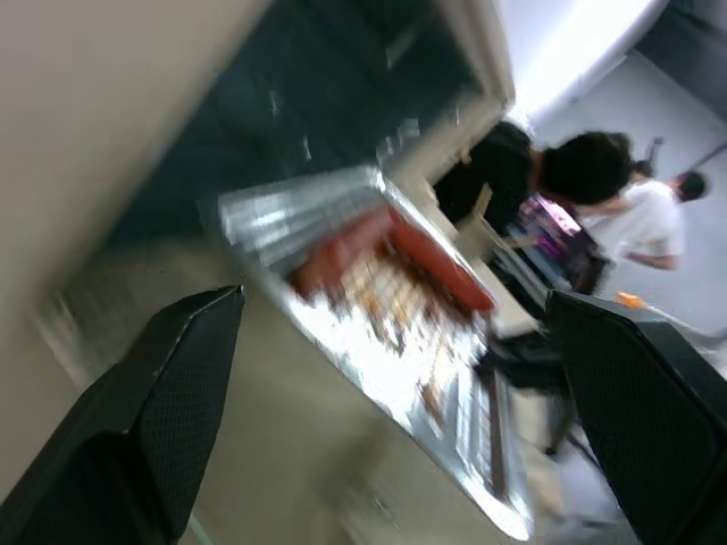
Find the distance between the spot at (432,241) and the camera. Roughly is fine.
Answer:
That's 29 cm.
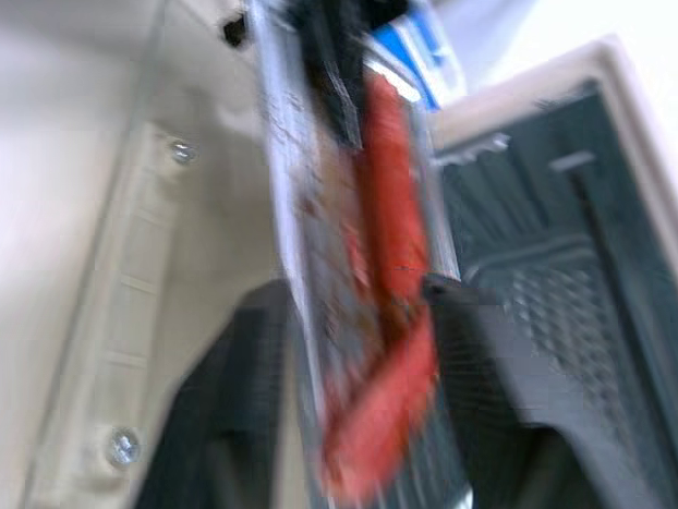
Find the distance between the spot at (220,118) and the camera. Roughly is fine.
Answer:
That's 25 cm.
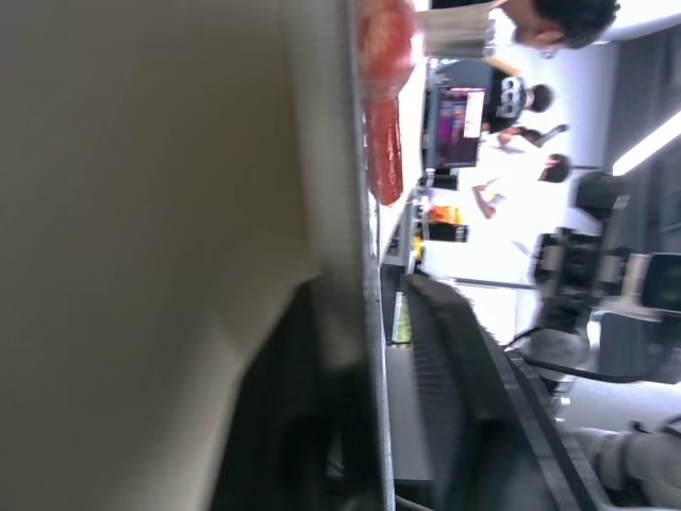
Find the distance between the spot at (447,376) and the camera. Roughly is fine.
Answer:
That's 7 cm.
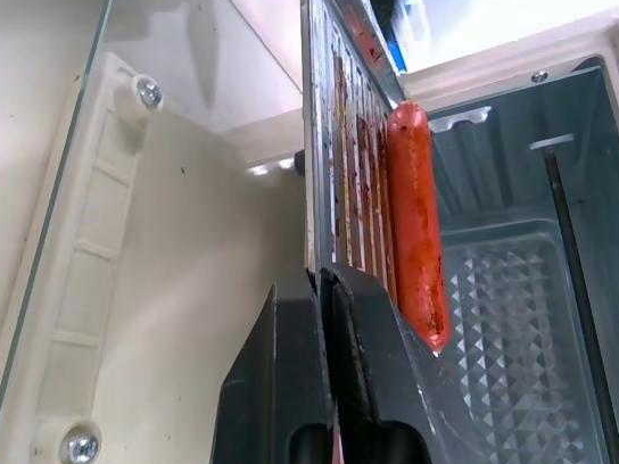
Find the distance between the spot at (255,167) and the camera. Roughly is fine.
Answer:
That's 28 cm.
